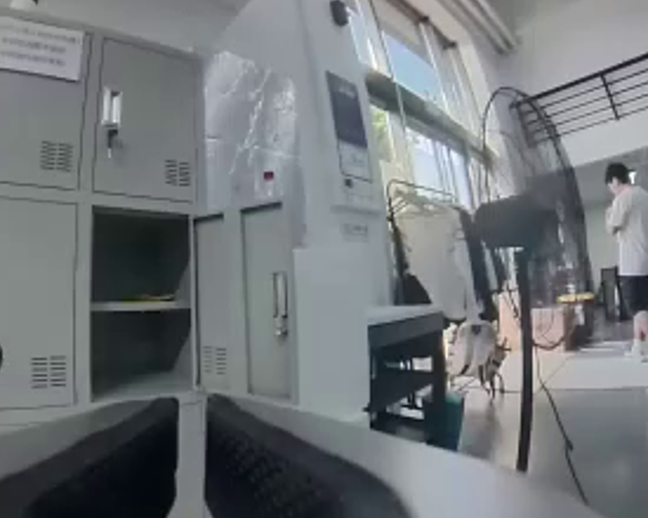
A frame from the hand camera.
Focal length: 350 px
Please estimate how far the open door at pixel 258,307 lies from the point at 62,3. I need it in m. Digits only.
1.390
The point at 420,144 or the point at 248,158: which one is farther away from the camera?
point at 420,144
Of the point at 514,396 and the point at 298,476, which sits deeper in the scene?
point at 514,396
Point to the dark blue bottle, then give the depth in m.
can't see any dark blue bottle
